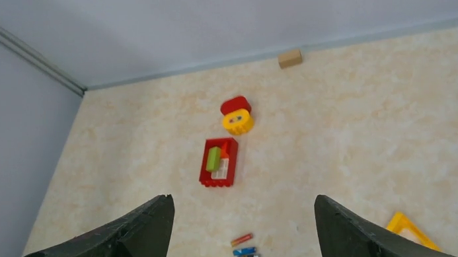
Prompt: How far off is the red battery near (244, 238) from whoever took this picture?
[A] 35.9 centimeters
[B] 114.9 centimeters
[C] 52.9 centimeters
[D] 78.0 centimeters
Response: [C]

